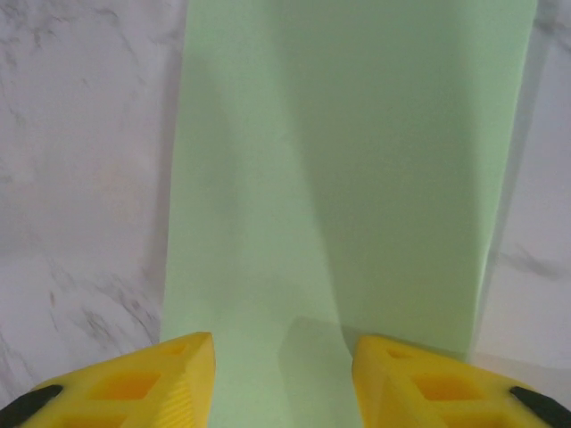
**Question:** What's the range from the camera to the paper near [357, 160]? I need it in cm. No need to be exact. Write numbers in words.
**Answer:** Nine centimetres

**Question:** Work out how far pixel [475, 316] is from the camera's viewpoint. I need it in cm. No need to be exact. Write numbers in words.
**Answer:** Eight centimetres

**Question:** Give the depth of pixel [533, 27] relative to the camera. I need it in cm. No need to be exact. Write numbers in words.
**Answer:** Seven centimetres

